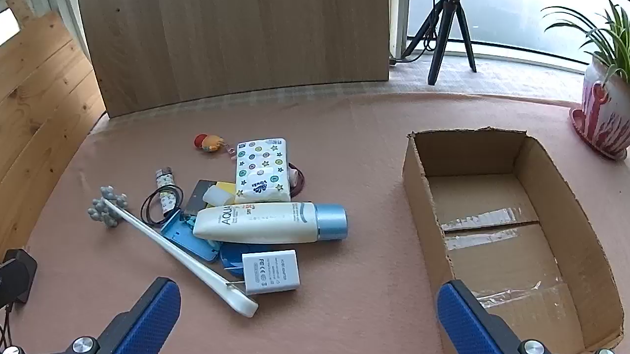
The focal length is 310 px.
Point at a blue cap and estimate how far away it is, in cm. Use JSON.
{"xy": [332, 218], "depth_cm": 28.4}
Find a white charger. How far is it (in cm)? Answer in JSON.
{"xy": [269, 272], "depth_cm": 25.2}
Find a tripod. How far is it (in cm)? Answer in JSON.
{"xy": [447, 7], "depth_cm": 42.3}
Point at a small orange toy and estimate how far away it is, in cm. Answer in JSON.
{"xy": [208, 142], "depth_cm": 39.5}
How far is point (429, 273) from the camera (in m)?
0.259
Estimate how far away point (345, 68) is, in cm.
49.2
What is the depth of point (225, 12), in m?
0.422
